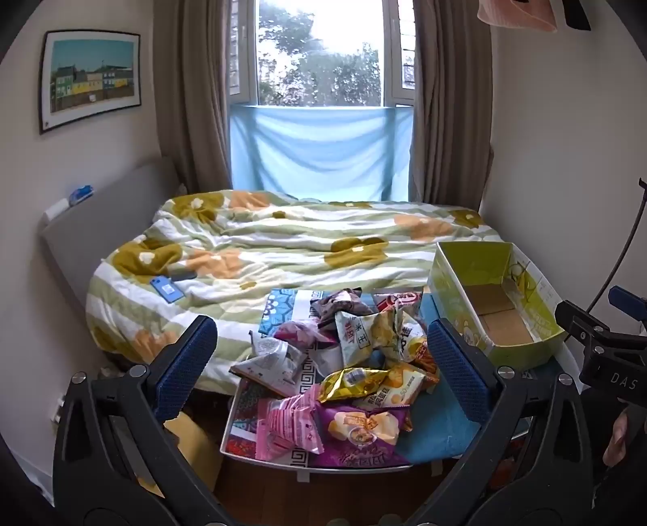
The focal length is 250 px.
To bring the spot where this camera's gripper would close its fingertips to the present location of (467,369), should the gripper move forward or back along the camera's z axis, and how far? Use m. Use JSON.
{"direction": "back", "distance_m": 0.053}

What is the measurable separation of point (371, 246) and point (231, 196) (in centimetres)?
87.3

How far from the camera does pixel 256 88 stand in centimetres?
138.0

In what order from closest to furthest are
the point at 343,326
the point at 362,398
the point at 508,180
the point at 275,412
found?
the point at 275,412 < the point at 362,398 < the point at 343,326 < the point at 508,180

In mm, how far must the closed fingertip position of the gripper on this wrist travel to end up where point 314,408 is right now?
277

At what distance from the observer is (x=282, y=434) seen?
0.899ft

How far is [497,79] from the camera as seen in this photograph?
0.962 metres

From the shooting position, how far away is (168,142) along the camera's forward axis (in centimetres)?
131.3

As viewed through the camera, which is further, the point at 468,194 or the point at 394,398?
the point at 468,194

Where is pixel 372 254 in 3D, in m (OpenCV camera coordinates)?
(0.212, 0.029, 1.066)

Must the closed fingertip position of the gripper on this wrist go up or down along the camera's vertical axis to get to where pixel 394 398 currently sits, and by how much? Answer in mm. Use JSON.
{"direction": "down", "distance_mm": 199}

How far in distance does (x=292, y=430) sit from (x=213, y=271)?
853 mm

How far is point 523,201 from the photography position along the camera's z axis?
99.2 centimetres

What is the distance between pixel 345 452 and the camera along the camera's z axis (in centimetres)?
25.6

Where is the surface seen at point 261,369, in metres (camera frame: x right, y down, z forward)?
(-0.102, 0.199, 0.366)

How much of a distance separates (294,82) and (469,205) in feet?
4.724

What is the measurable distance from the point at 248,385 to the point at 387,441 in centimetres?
26.0

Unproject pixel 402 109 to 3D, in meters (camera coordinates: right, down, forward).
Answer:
(0.520, -0.909, 1.393)

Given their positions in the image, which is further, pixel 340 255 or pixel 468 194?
pixel 468 194

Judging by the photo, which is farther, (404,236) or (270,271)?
(404,236)

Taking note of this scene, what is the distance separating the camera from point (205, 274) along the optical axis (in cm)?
97.6

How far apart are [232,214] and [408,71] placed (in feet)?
4.673

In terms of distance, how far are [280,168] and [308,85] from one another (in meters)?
0.598

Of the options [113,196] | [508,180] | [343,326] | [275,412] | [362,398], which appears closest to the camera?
[275,412]

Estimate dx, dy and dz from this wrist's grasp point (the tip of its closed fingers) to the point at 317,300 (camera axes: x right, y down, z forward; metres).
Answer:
(-0.015, 0.093, 0.468)

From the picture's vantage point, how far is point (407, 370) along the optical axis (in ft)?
1.196

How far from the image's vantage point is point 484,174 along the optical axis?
1340mm
